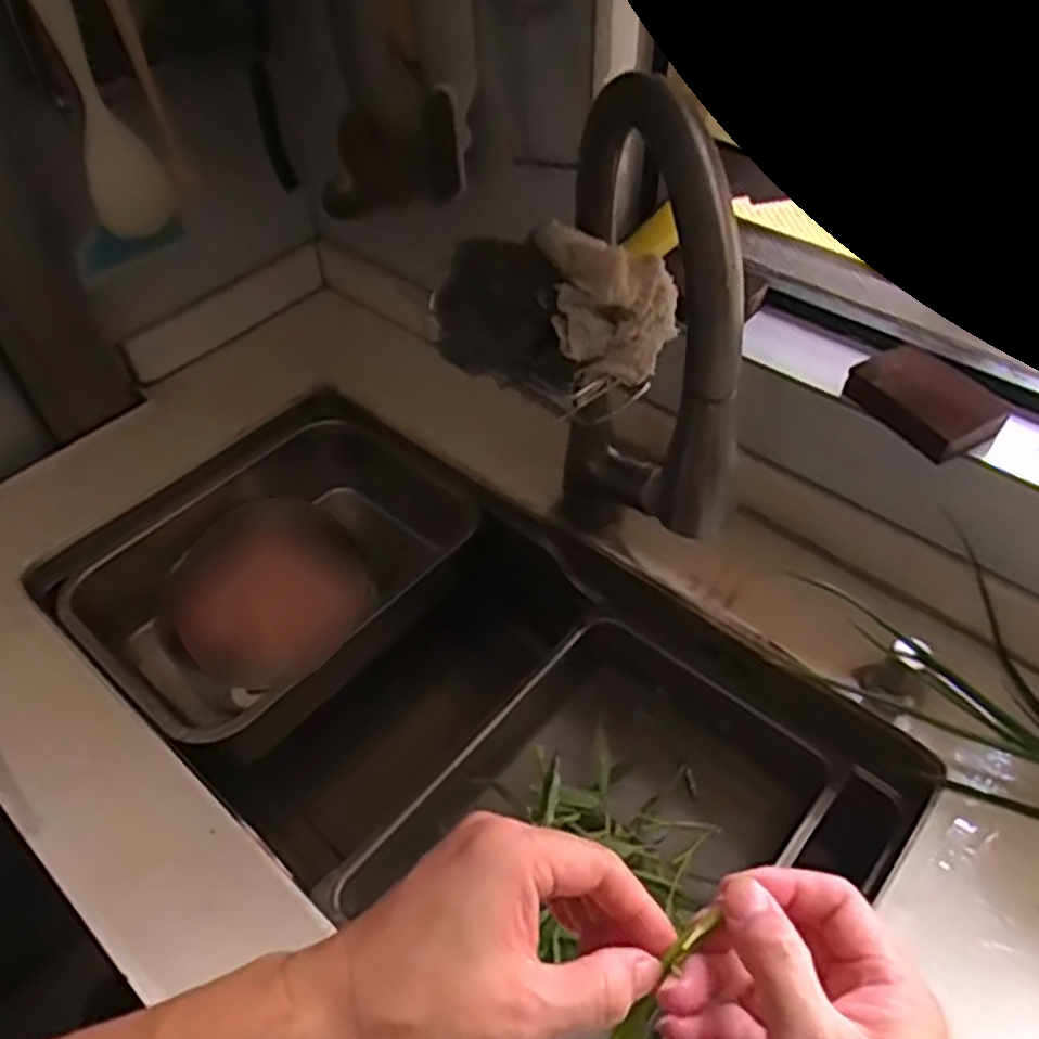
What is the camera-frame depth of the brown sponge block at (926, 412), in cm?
61.4
